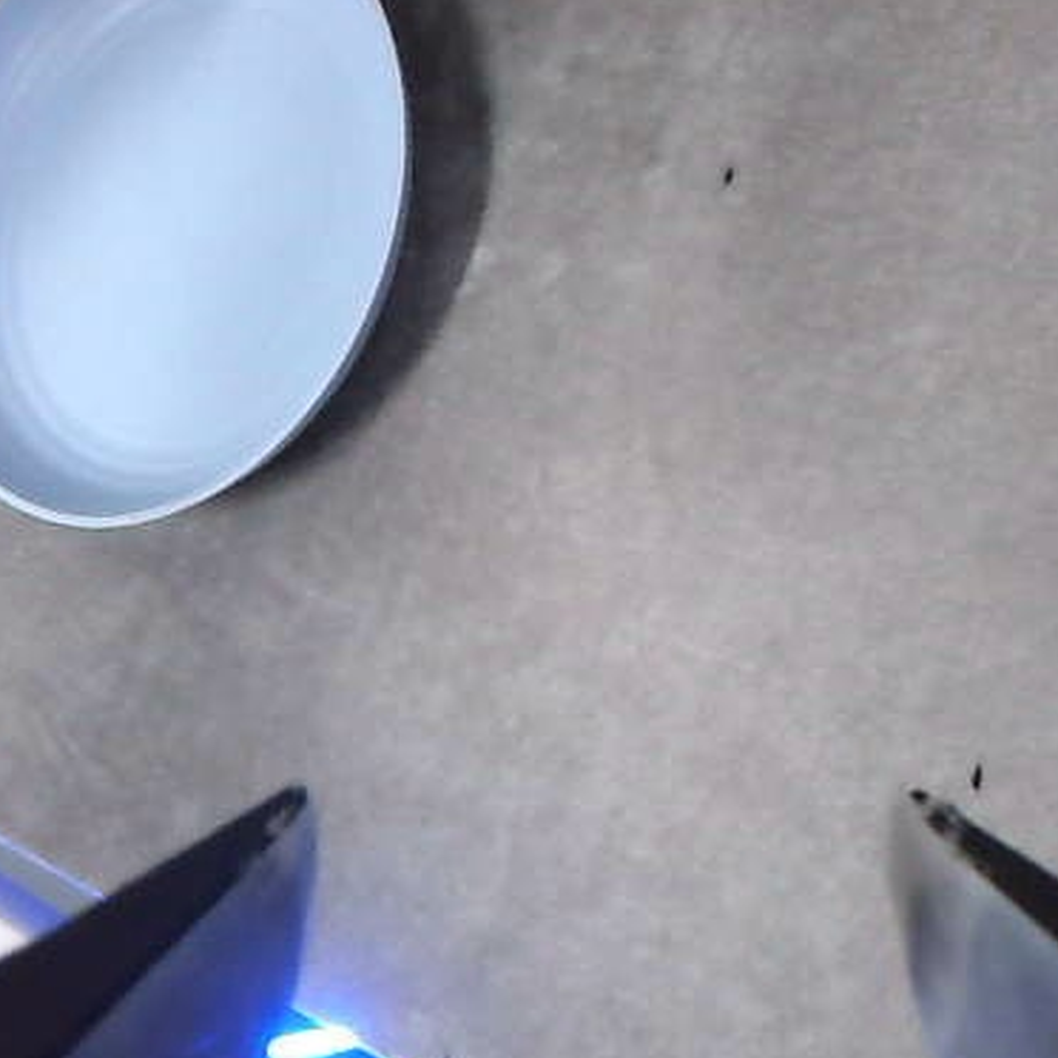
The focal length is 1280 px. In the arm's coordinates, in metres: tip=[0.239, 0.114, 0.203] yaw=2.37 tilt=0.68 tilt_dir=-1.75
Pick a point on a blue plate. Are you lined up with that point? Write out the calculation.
Blue plate: at (152, 211)
Going straight down, the gripper lands at: (962, 840)
Error right in the image ~ -0.247 m
Error up in the image ~ 0.194 m
Image right, in the arm's axes = (cos(yaw), sin(yaw)) = (cos(2.37), sin(2.37)) = (-0.717, 0.697)
Image up, in the arm's axes = (-sin(yaw), cos(yaw)) = (-0.697, -0.717)
Move = error right * image right + error up * image up = -0.247 * (-0.717, 0.697) + 0.194 * (-0.697, -0.717) = (0.042, -0.311) m
New position = tip + move = (0.239, 0.114) + (0.042, -0.311) = (0.281, -0.197) m
Distance to move = sqrt(0.042**2 + (-0.311)**2) = 0.314 m
Lined up (within 0.02 m)? 0.314 >= 0.02, so no
